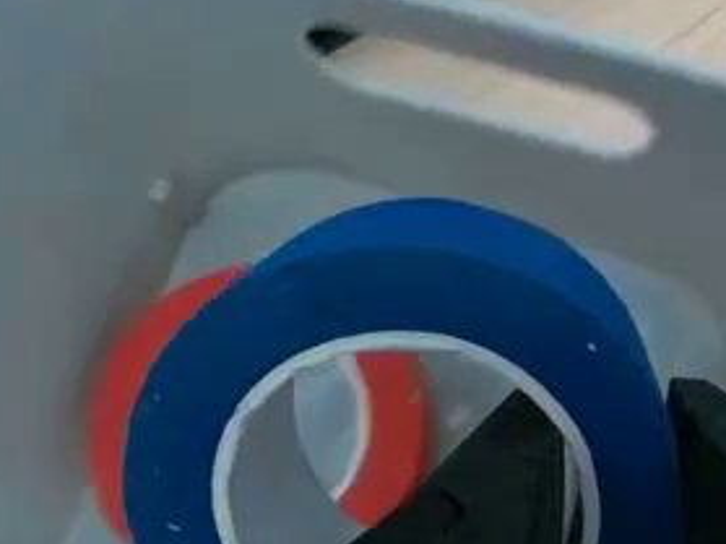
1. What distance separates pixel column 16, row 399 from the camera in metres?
0.173 m
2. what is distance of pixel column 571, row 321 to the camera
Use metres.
0.083 m
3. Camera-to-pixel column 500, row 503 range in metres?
0.070 m
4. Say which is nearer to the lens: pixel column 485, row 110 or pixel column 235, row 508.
pixel column 235, row 508
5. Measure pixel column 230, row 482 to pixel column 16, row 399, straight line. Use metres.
0.089 m
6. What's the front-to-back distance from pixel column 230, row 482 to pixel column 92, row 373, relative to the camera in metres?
0.086 m
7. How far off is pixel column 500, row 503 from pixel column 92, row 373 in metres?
0.130 m
